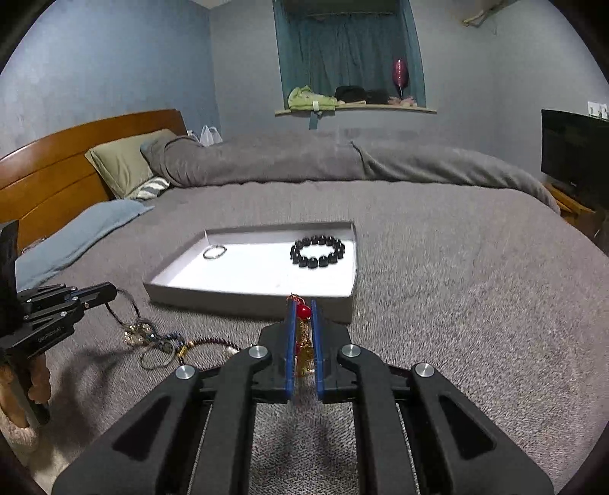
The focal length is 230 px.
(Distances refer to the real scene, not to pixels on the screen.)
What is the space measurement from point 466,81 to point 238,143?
89.45 inches

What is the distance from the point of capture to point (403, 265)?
0.300 metres

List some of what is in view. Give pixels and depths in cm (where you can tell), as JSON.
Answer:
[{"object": "thin silver hoop", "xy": [206, 256]}, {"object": "dark purple bead bracelet", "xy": [212, 344]}, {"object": "grey tray", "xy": [345, 300], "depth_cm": 21.7}, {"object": "grey bedspread", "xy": [457, 304], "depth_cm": 21.3}, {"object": "black bead bracelet", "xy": [318, 251]}, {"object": "rolled grey duvet", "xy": [305, 160], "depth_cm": 79.6}]

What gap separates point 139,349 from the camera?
209mm

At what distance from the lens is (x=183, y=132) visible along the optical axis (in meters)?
1.555

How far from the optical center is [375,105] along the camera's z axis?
1871 mm

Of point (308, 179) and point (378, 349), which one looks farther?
point (308, 179)

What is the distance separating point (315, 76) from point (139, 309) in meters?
2.904

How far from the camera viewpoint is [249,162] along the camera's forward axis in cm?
87.3

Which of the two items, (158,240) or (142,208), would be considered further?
(142,208)

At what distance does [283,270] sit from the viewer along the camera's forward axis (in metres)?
0.335

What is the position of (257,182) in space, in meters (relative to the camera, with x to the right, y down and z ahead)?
(-0.169, -0.257, 0.861)

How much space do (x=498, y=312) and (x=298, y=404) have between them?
0.231 metres

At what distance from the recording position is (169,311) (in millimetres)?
276

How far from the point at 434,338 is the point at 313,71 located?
9.696 ft

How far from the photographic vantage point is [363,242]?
0.379 metres

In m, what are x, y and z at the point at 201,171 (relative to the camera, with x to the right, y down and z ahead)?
(-0.452, -0.352, 0.952)
